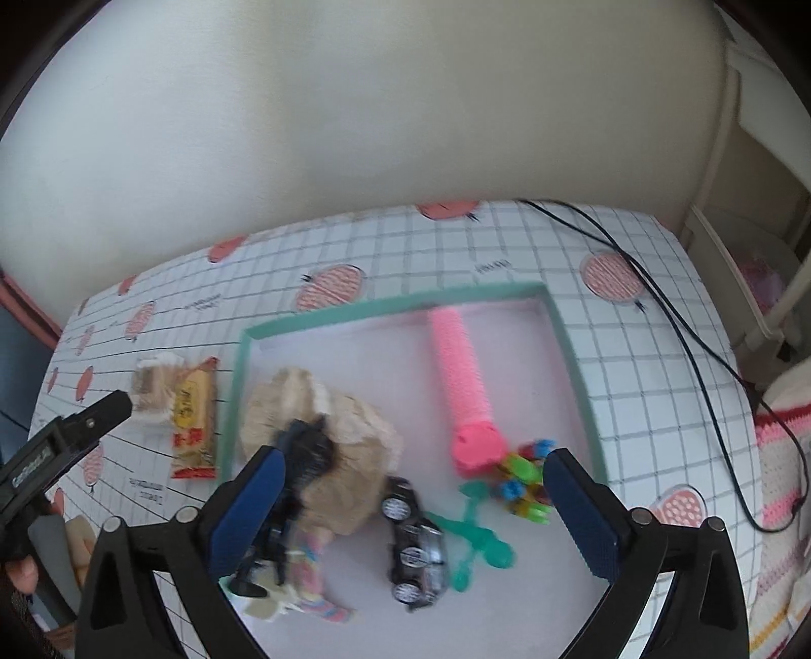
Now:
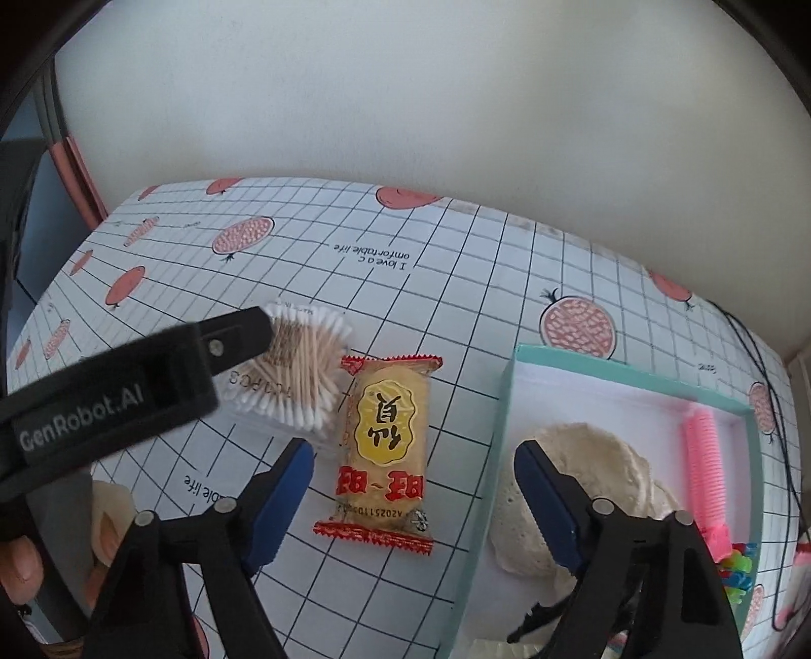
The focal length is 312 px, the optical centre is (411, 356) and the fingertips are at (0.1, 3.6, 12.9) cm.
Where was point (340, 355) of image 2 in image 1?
[178, 375]
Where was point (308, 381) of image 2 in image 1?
[162, 396]
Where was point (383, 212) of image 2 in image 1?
[211, 267]
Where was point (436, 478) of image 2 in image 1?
[217, 430]
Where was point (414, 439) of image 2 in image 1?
[198, 409]
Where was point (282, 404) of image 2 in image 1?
[152, 413]
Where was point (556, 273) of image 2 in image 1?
[316, 257]
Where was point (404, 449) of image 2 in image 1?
[193, 416]
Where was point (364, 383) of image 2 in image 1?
[180, 386]
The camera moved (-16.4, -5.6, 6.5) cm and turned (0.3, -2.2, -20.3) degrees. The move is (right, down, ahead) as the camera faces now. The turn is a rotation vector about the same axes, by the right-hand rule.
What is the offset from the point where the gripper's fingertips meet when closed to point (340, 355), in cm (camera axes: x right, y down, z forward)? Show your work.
Same point in image 1: (178, 375)
Lens distortion: too large to triangulate
Depth by eye ≈ 17.9 cm
Right of the camera = (x − centre x) × depth / focal length = (340 − 411) × 17.9 / 312 = -4.1 cm
Down from the camera = (y − centre y) × depth / focal length = (355 − 356) × 17.9 / 312 = -0.1 cm
Offset = (right, down, depth) − fingertips = (-4.1, -0.1, 17.9) − (0.1, 3.6, 12.9) = (-4.2, -3.7, 5.0) cm
If I closed now, would that point be between the fingertips? no
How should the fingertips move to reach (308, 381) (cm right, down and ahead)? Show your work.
Same point in image 1: (162, 396)
Lens distortion: too large to triangulate
Depth by eye ≈ 15.7 cm
Right of the camera ≈ -5.4 cm
Down from the camera ≈ 1.3 cm
Offset = (right, down, depth) − fingertips = (-5.4, 1.3, 15.7) − (0.1, 3.6, 12.9) = (-5.5, -2.3, 2.8) cm
If I closed now, would that point be between the fingertips? no
